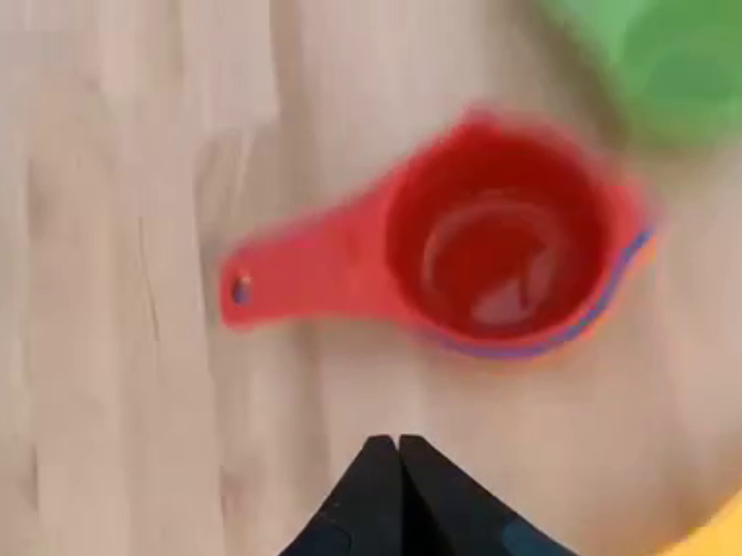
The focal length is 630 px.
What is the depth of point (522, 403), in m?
0.247
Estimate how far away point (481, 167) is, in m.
0.218
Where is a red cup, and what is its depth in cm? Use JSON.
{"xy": [483, 248], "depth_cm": 24.0}
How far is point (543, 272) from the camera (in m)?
0.234
